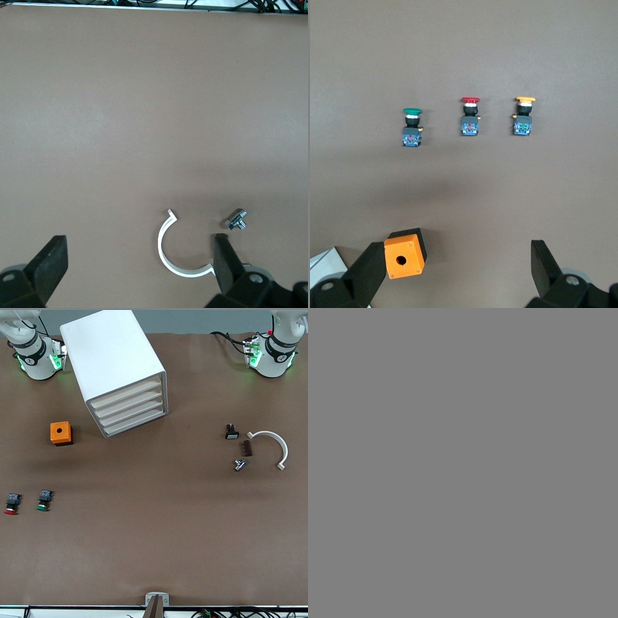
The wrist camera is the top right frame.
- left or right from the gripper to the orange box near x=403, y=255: Left.
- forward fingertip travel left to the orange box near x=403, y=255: 33.5 cm.
